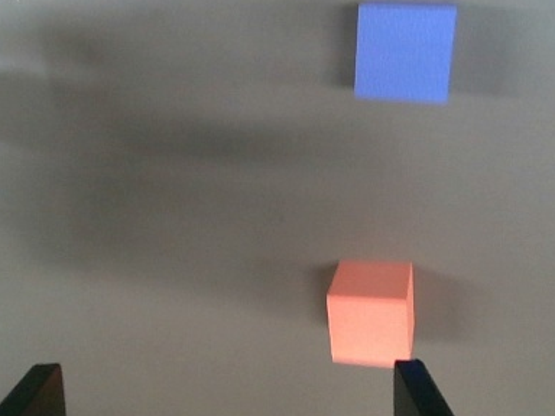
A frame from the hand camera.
The estimated distance from the orange block near 370,312 to the point at 177,328 is 23 cm.
The distance from the camera to the orange block near 370,312 is 44 cm.
With the point at 114,51 set to zero depth, the point at 6,159 sits at 8 cm.
